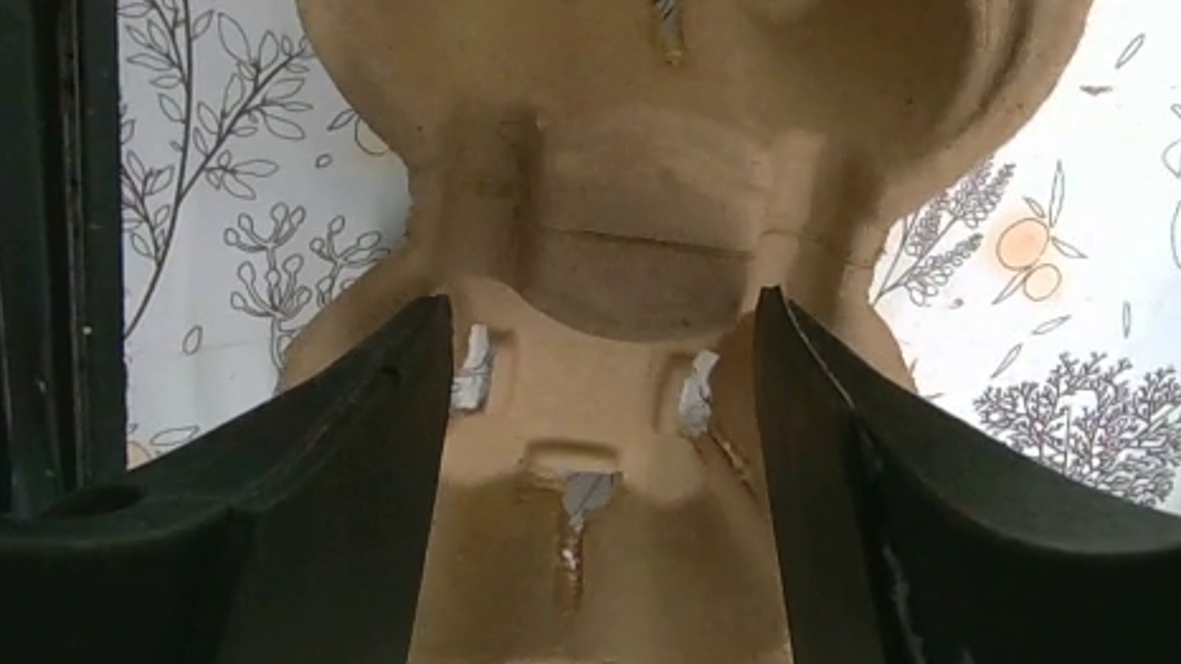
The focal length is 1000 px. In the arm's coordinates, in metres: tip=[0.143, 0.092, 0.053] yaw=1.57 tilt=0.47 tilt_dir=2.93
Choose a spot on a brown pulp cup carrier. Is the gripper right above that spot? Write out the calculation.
Brown pulp cup carrier: at (614, 193)
Going straight down, the gripper lands at: (602, 314)
Offset right in the picture ≈ 0.001 m
Offset up in the picture ≈ 0.022 m
Picture right, in the arm's axes = (cos(yaw), sin(yaw)) = (cos(1.57), sin(1.57)) = (0.001, 1.000)
Picture up, in the arm's axes = (-sin(yaw), cos(yaw)) = (-1.000, 0.001)
Move = offset right · picture right + offset up · picture up = 0.001 · (0.001, 1.000) + 0.022 · (-1.000, 0.001) = (-0.022, 0.001) m
Goal = tip + move = (0.143, 0.092) + (-0.022, 0.001) = (0.121, 0.093) m
Length of the move = √((-0.022)² + 0.001²) = 0.022 m
Lined up (within 0.02 m)? 0.022 ≥ 0.02, so no
